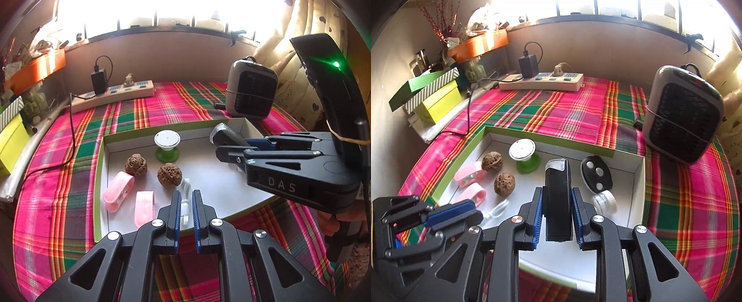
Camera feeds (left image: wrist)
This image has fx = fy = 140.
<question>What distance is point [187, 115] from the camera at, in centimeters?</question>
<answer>29.1 centimeters.</answer>
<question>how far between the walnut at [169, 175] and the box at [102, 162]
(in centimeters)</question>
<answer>9.0 centimeters.</answer>
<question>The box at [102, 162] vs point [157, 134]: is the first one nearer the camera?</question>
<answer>Yes.</answer>
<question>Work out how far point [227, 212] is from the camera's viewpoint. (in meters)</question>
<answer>0.153 meters.</answer>
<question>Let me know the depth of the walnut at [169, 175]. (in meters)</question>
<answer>0.157 meters.</answer>
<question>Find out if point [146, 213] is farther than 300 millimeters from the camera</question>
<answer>No.</answer>
